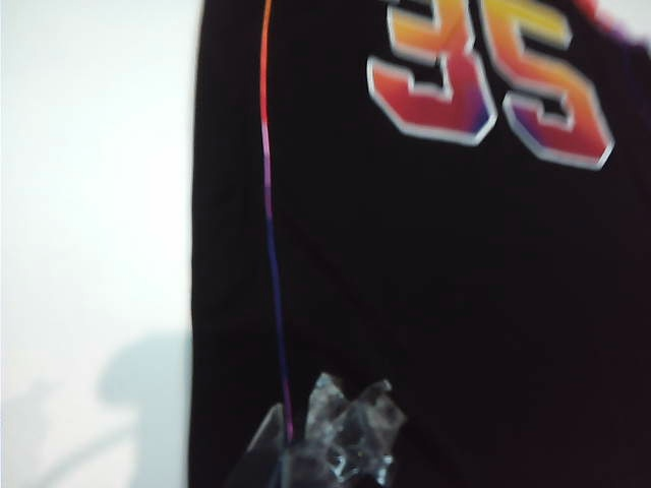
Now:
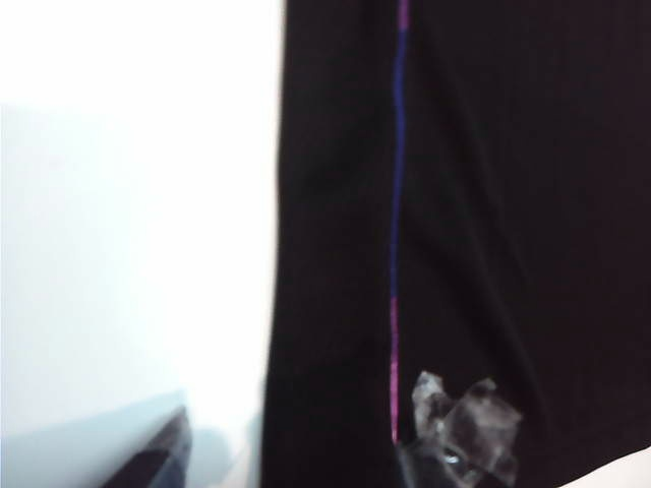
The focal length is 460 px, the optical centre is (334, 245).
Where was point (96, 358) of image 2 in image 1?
[74, 425]
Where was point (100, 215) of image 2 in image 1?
[79, 345]
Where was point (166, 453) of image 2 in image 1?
on the gripper
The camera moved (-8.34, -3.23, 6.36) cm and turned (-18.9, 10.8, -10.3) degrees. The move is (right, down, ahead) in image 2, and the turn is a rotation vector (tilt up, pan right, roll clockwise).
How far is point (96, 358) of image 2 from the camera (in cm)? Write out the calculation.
Match in image 1: (74, 425)
Lens distortion: small
Corrected for the turn = (74, 425) rotated by (18.9, -10.8, 10.3) degrees = (-53, 218)
Parallax in x = -53 - 96 = -149 px
Pixels from centre = -53 - 334 = -387 px
Depth = (focal length × move right - pixels from centre × move ahead) / parallax = (460 × (-8.34) - (-387) × 6.36) / (-149) = (-3836.4 - (-2461.32)) / (-149) = -1375.08 / (-149) = 9.2 cm
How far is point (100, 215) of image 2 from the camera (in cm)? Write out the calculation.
Match in image 1: (79, 345)
Lens distortion: small
Corrected for the turn = (79, 345) rotated by (18.9, -10.8, 10.3) degrees = (-51, 133)
Parallax in x = -51 - 100 = -151 px
Pixels from centre = -51 - 334 = -385 px
Depth = (focal length × move right - pixels from centre × move ahead) / parallax = (460 × (-8.34) - (-385) × 6.36) / (-151) = (-3836.4 - (-2448.6)) / (-151) = -1387.8 / (-151) = 9.2 cm
